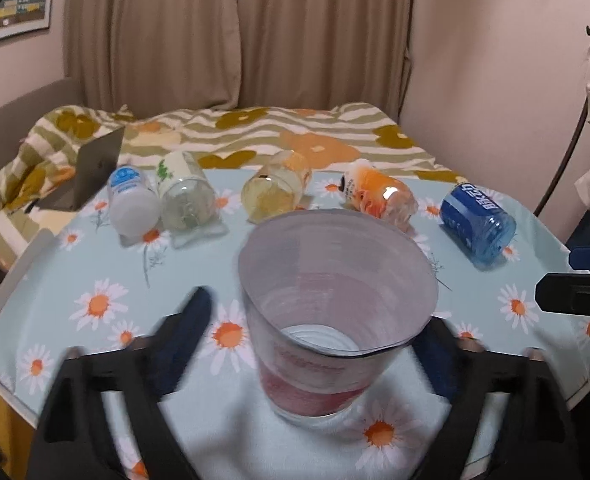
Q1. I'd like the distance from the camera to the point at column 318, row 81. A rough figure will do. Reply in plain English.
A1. The point at column 318, row 81 lies at roughly 1317 millimetres from the camera.

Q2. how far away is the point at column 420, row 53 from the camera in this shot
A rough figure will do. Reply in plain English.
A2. The range from the camera to the point at column 420, row 53 is 1002 millimetres.

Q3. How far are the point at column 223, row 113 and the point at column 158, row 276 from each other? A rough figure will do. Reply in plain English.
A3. The actual distance between the point at column 223, row 113 and the point at column 158, row 276 is close to 1213 millimetres.

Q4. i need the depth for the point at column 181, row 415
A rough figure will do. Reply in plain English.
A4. The estimated depth of the point at column 181, row 415 from the camera is 131 millimetres.

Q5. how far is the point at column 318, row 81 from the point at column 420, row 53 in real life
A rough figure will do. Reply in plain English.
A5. Going straight from the point at column 420, row 53 to the point at column 318, row 81 covers 623 millimetres.

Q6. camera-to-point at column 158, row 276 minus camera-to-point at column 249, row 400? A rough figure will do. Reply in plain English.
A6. The camera's distance to the point at column 158, row 276 is greater than its distance to the point at column 249, row 400 by 73 millimetres.

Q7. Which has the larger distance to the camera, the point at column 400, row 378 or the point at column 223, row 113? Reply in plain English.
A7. In terms of distance to the camera, between the point at column 400, row 378 and the point at column 223, row 113 the larger belongs to the point at column 223, row 113.

